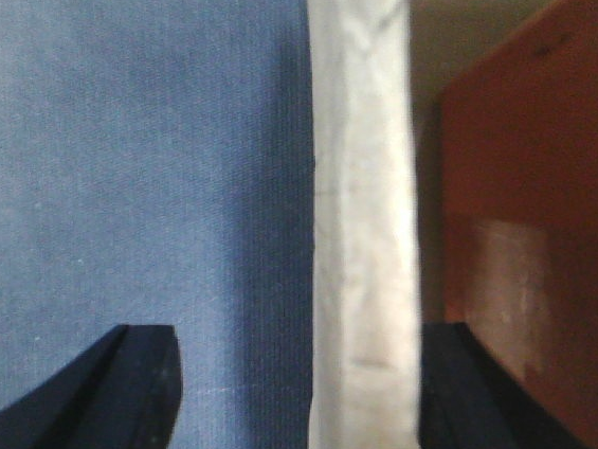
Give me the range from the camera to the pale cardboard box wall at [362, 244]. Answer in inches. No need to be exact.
Depth: 3 inches.
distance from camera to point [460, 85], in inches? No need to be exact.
It's about 8 inches away.
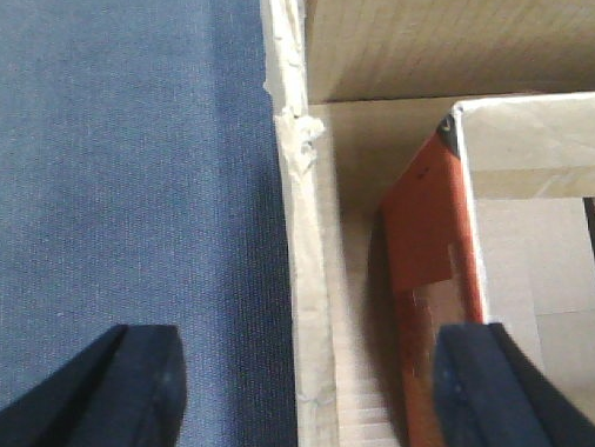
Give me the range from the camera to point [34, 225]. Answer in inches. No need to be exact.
Depth: 13 inches.
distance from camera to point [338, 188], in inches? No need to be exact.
It's about 13 inches away.
